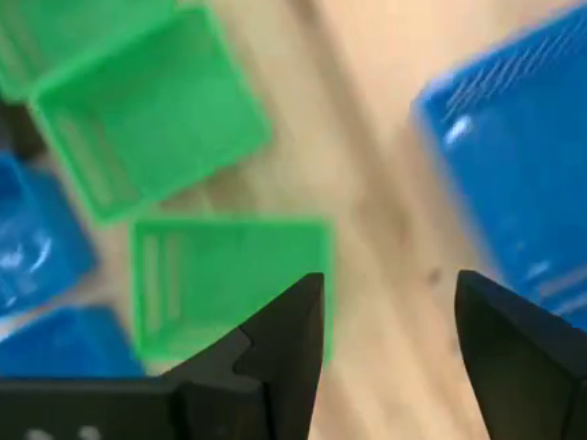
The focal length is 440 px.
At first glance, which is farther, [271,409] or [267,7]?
[267,7]

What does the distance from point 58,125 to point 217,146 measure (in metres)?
0.110

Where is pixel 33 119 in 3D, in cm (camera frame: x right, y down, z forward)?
(-20.7, -8.1, 37.9)

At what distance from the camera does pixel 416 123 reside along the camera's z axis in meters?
0.337

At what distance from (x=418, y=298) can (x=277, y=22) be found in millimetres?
250

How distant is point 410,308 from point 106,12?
1.118 ft

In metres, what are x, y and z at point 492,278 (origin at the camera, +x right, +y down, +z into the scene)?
(0.162, 0.048, 0.340)

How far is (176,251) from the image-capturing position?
0.385 meters

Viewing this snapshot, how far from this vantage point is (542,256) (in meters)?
0.330

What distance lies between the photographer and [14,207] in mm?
385

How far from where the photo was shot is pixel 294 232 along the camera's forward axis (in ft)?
1.207

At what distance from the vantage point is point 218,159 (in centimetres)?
35.6

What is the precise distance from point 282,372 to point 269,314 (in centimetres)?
1.6

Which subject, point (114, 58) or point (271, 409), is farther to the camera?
point (114, 58)

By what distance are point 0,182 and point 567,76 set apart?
0.451m

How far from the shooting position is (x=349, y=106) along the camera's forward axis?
346 mm

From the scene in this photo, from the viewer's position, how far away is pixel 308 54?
0.346 meters

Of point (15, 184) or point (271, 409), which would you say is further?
point (15, 184)

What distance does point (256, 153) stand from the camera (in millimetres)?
365

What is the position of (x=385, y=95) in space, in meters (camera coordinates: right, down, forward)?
(0.073, -0.098, 0.339)

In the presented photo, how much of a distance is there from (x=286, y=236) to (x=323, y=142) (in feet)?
0.271
